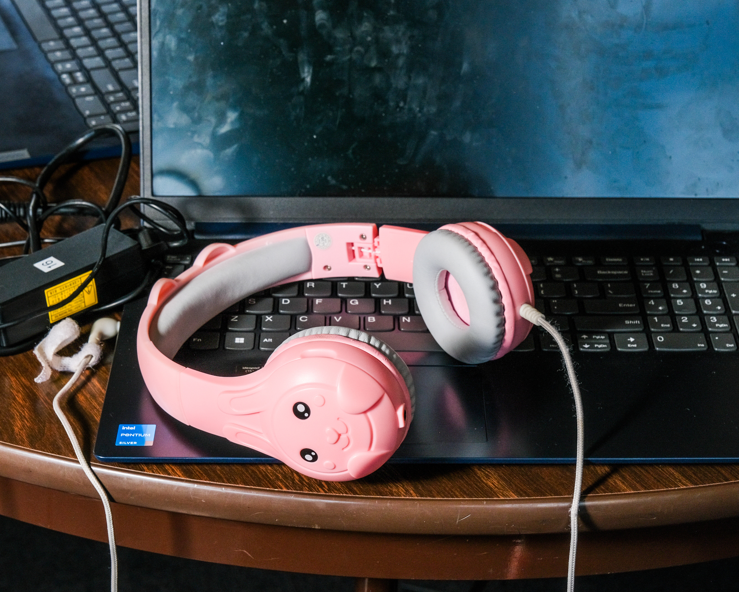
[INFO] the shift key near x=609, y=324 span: 4.1 cm
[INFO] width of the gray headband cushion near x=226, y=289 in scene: 2.5 cm
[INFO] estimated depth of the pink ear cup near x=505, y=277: 53.7 cm
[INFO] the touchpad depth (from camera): 56.3 cm
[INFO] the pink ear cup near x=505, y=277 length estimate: 6.7 cm
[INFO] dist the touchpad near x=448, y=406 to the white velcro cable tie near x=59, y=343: 22.6 cm
